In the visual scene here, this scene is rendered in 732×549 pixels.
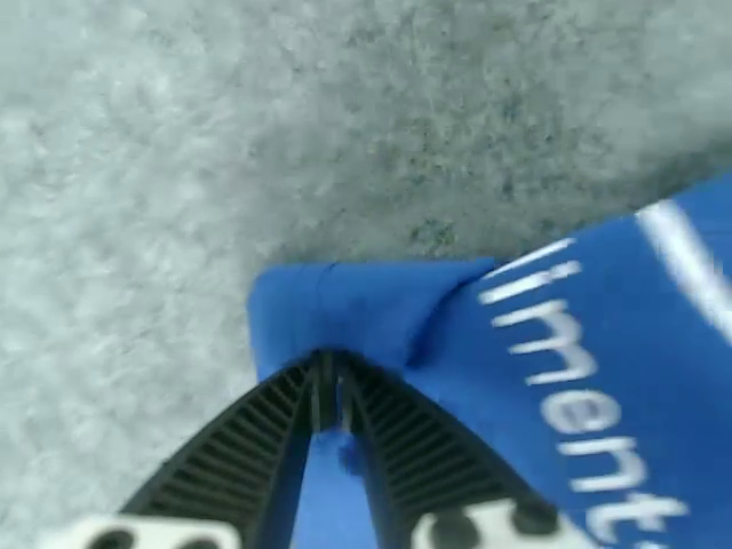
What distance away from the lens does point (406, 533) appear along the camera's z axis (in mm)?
80

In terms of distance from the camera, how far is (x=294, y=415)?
0.106 meters

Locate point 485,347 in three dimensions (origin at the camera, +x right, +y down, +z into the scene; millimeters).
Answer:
(33, 19, 131)

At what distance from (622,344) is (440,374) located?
0.141ft

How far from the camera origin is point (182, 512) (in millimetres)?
82

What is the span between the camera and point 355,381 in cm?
12.0

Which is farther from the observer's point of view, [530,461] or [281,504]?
[530,461]

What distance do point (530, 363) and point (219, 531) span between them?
83mm

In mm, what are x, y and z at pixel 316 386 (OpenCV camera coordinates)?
(-9, 27, 121)

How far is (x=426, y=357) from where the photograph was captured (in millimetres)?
133

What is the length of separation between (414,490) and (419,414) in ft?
0.065

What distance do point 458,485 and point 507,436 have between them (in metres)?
0.050

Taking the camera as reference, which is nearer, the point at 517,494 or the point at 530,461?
the point at 517,494

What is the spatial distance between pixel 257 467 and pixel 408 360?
0.051 meters

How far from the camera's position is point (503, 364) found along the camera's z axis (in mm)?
130

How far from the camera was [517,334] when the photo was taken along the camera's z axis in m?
0.127

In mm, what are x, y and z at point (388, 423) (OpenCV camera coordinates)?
(7, 31, 104)

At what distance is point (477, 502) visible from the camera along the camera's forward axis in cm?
8.3

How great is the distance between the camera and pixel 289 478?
0.100 meters

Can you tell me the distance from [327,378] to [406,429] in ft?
0.098
